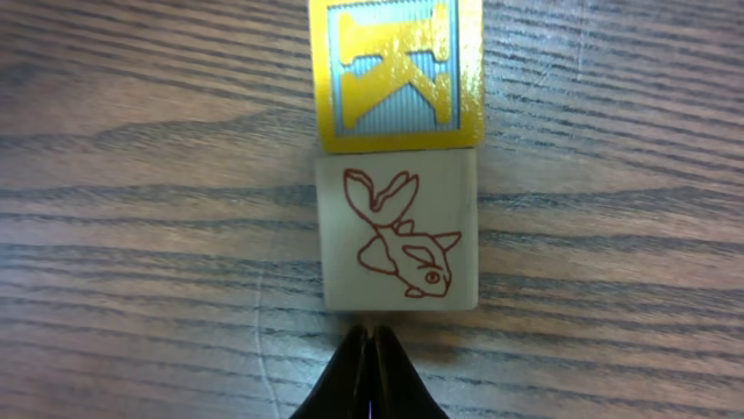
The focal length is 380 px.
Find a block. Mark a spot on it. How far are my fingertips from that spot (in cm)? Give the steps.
Where the fingertips would meet: at (367, 346), depth ~ 9.5 cm
Block: at (396, 197), depth ~ 6.9 cm
Ahead = object depth - fingertip depth = 6.9 - 9.5 = -2.6 cm
Right of the fingertips ~ 0.5 cm
Down from the fingertips ~ -3.7 cm
Straight-line distance = sqrt(ahead**2 + right**2 + down**2) = sqrt((-2.6)**2 + 0.5**2 + (-3.7)**2) = 4.5 cm
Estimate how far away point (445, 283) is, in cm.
7.1
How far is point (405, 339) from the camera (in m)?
0.106
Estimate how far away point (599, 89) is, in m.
0.091
